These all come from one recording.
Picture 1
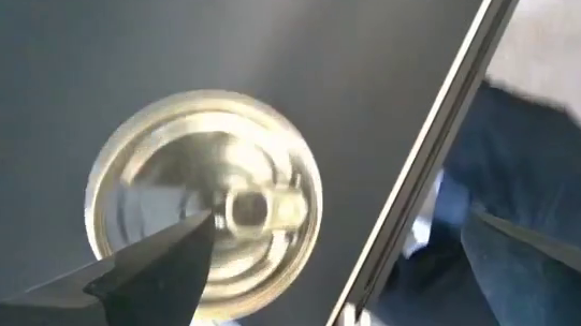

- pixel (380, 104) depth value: 20.9 cm
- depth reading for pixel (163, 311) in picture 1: 7.7 cm
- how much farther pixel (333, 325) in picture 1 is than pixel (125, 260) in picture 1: 13.5 cm
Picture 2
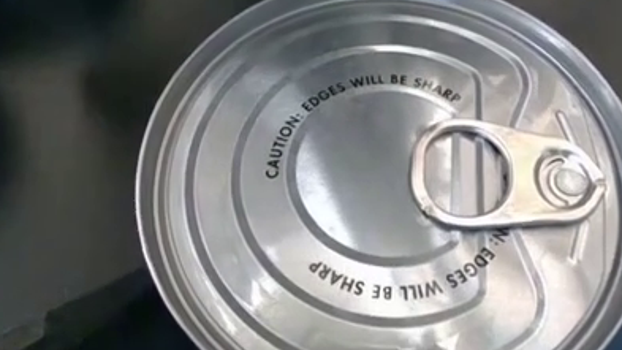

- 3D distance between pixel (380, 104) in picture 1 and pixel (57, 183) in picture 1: 17.3 cm
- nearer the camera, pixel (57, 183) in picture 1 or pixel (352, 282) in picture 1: pixel (57, 183) in picture 1
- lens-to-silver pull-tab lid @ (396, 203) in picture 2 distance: 7.6 cm
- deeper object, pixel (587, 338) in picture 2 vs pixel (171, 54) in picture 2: pixel (171, 54) in picture 2
